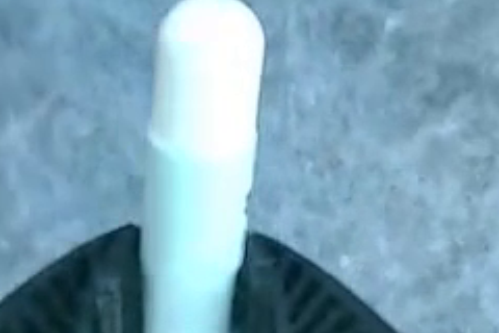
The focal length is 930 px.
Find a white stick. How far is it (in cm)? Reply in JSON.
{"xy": [211, 38], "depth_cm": 9.7}
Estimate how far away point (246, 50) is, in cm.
10.0
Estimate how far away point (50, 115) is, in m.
0.18
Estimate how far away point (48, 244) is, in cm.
18.4
